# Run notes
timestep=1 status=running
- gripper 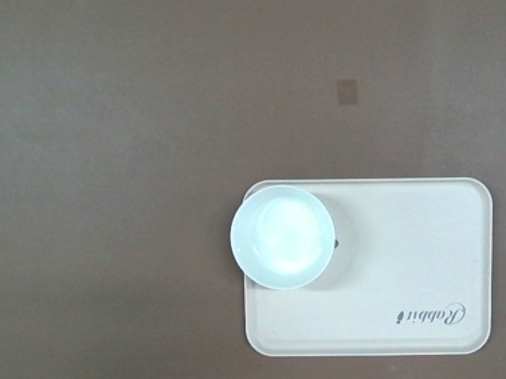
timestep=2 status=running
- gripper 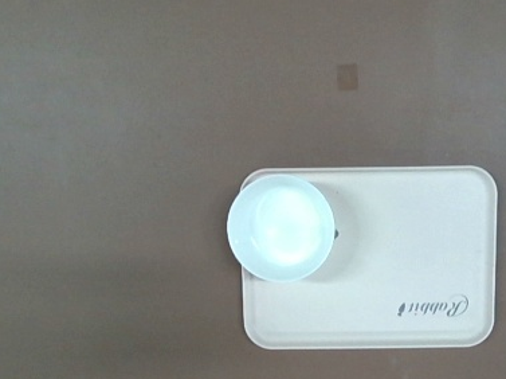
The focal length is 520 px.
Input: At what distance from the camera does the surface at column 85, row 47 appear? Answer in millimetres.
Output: 661 mm.
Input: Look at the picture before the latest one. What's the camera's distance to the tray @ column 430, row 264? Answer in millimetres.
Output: 617 mm.
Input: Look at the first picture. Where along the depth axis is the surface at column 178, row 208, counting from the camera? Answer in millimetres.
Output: 668 mm.
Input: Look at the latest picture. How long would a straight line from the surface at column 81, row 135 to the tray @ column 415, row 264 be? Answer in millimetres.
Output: 431 mm.
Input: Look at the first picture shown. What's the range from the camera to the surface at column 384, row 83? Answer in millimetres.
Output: 631 mm.
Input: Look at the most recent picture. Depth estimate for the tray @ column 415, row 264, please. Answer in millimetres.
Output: 605 mm.
